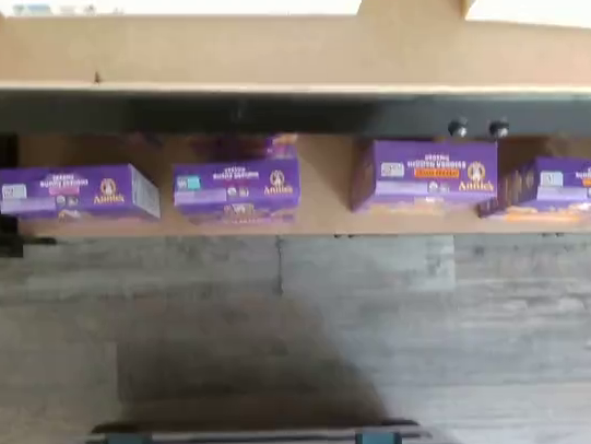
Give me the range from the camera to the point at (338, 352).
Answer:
98.2 cm
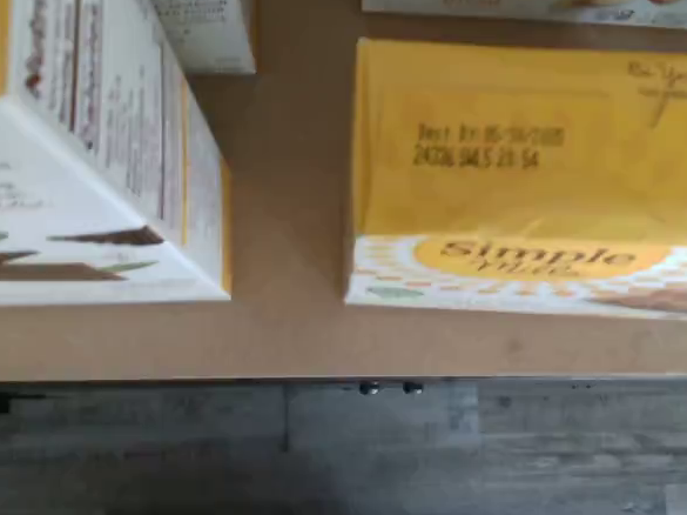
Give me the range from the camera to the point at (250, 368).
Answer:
27.4 cm
